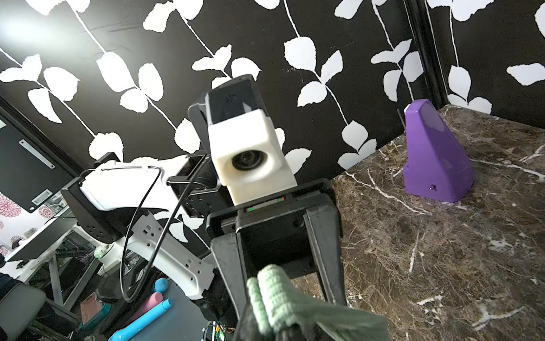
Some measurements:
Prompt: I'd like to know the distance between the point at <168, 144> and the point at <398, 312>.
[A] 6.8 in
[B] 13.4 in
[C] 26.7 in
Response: C

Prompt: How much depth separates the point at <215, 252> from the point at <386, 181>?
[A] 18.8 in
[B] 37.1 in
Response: A

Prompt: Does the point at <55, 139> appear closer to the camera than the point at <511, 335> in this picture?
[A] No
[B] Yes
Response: A

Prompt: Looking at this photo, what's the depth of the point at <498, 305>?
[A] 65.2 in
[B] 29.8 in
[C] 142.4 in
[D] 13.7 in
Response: D

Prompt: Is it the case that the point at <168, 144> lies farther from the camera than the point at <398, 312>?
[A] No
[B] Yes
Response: B

